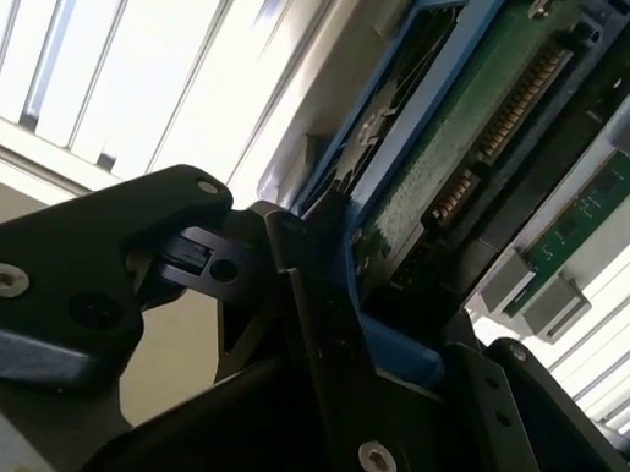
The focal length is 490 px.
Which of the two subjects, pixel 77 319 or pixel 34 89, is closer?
pixel 77 319

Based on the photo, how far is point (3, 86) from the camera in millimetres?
250

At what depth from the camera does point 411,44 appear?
178mm

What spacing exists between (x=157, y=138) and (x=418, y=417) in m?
0.216

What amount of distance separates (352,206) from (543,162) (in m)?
0.059

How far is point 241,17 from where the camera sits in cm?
22.8

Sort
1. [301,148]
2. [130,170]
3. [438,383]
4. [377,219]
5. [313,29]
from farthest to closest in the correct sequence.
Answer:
[130,170] → [301,148] → [313,29] → [377,219] → [438,383]

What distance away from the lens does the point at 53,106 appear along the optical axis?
25.4cm

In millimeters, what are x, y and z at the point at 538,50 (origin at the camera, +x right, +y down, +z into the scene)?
(46, -38, 98)

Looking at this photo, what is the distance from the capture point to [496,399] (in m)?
0.090

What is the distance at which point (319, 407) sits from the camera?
6.9 cm

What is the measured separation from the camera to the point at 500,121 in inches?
4.08

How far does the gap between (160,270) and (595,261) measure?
267 millimetres

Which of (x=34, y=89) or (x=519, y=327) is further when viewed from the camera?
(x=519, y=327)

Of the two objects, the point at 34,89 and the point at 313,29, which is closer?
the point at 313,29

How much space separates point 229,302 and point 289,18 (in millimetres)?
164

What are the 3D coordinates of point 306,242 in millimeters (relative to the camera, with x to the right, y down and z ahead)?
(-2, 2, 122)

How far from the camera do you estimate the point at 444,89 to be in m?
0.126

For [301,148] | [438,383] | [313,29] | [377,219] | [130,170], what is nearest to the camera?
[438,383]

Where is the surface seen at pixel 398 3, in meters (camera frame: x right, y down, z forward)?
(0.036, -0.101, 0.210)

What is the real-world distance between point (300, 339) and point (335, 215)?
70 mm

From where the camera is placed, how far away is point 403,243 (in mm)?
115

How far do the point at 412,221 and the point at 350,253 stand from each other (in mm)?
23
